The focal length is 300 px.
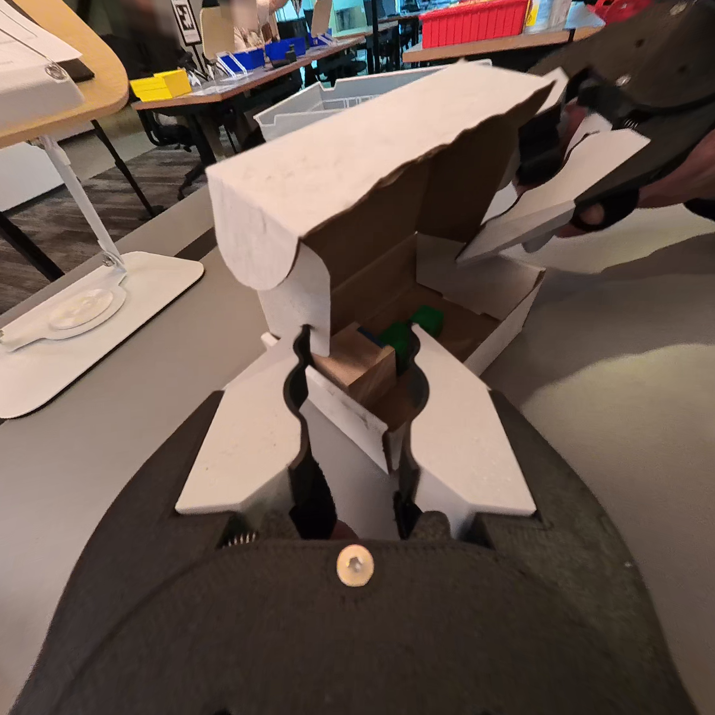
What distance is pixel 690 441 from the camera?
0.542ft

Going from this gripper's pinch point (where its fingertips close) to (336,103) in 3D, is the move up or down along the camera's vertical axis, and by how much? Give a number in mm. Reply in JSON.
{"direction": "up", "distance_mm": 427}

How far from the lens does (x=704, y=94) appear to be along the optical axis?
13.9 centimetres

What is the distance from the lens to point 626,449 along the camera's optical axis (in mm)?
168

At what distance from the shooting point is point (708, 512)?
5.68 inches

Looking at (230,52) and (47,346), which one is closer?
(47,346)

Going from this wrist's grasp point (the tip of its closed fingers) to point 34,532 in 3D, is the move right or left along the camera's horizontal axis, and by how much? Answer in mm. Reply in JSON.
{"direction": "left", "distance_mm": 197}

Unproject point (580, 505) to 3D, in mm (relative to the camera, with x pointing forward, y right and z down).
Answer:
(62, 46, 30)

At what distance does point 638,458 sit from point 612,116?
19.0cm

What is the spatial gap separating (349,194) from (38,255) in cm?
202.8

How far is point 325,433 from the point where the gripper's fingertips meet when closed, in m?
0.084

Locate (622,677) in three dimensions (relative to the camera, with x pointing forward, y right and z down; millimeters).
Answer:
(39, 34, 41)

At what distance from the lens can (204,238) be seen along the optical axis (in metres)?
0.414

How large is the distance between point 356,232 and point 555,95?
138mm

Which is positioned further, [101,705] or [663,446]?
[663,446]

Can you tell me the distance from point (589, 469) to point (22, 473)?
1.199 feet

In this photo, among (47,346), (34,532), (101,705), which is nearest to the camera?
(101,705)

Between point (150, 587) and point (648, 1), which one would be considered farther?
point (648, 1)

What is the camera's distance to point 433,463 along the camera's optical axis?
70 millimetres

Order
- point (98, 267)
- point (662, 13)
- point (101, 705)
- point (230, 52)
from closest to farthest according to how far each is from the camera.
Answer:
point (101, 705) → point (662, 13) → point (98, 267) → point (230, 52)

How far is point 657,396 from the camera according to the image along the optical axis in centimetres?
18.4

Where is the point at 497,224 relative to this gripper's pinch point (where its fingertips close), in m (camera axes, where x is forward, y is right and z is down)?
(0.022, 0.081, -0.061)

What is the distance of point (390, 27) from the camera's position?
12.342 feet

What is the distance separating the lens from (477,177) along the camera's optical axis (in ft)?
0.575

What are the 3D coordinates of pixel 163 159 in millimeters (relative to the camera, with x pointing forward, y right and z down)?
(3809, -2461, -2508)

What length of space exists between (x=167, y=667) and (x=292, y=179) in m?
0.115

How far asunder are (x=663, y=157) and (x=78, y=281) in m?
0.547
